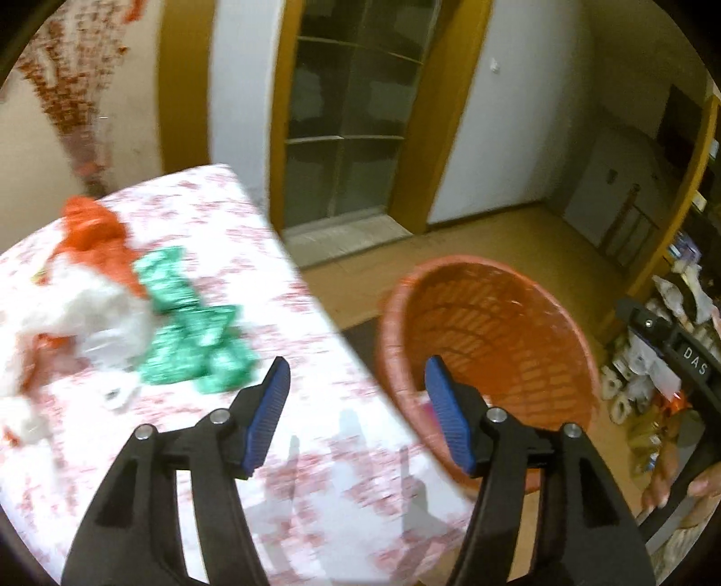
From the camera, the table at x=235, y=217 is more distant than the point at x=134, y=406 by 17 cm.
From the camera, the point at x=547, y=125 is more distant than the point at x=279, y=205 by 82 cm.
From the camera, the point at x=545, y=260 is more distant than the point at x=391, y=69 by 90 cm.
The point at x=132, y=226 and the point at x=300, y=342 differ in depth, and the closer of them is the point at x=300, y=342.
Straight-line distance, the point at x=300, y=342 to the table at x=235, y=217: 20 cm.
Going straight from the point at x=279, y=205 to the point at x=547, y=125 covers 260 cm.
Measured point to point, the point at x=132, y=226 and the point at x=545, y=260 are 258 cm apart.
